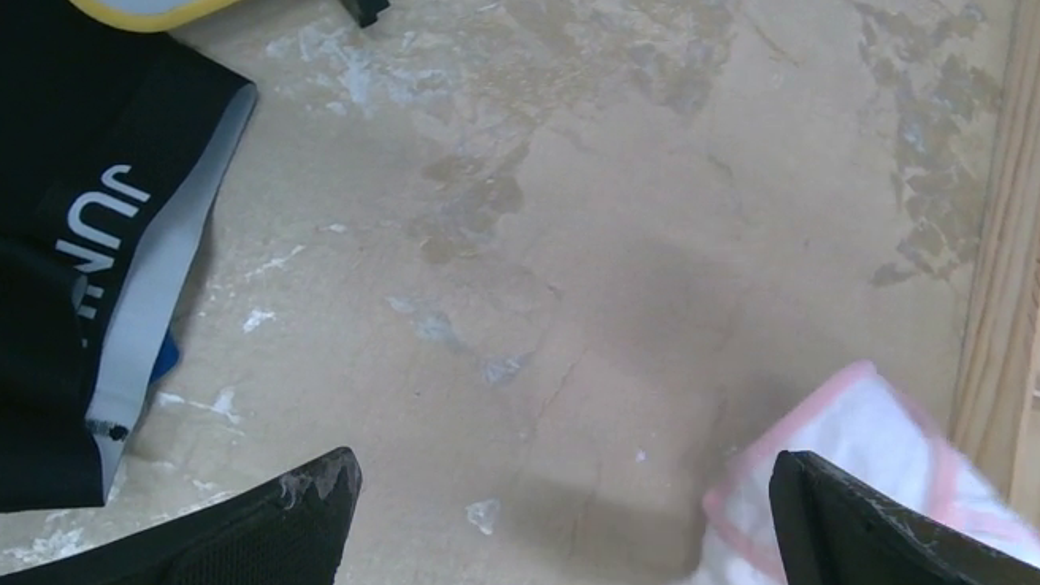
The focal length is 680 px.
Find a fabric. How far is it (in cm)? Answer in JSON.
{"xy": [87, 116], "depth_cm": 24.0}
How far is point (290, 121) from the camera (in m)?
0.290
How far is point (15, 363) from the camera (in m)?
0.233
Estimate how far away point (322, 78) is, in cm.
29.5
